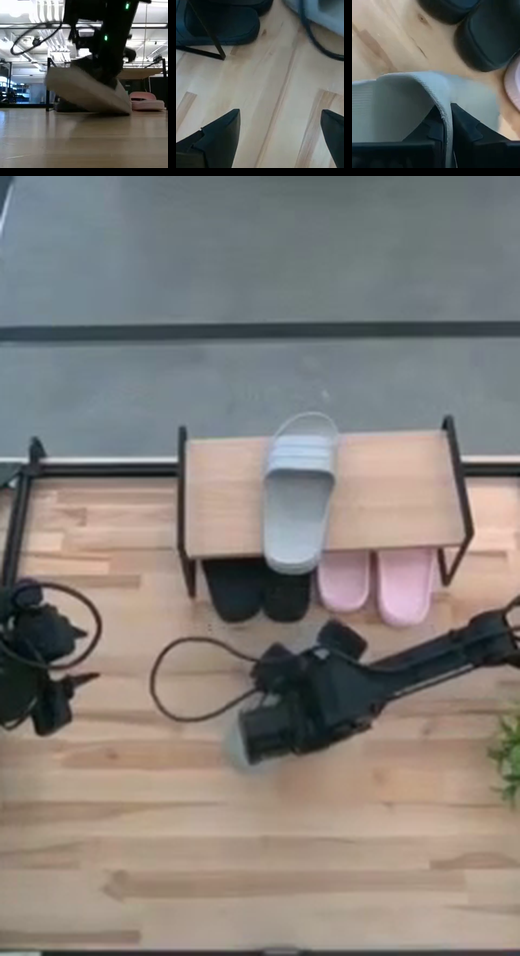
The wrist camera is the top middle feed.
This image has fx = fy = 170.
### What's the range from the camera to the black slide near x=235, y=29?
That's 320 mm.

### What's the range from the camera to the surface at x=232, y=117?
That's 93 mm.

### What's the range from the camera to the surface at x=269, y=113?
That's 276 mm.

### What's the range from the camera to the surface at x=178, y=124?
That's 286 mm.

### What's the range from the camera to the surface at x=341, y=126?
That's 80 mm.

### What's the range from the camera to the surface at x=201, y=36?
That's 321 mm.

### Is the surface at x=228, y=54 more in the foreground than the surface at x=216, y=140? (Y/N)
N

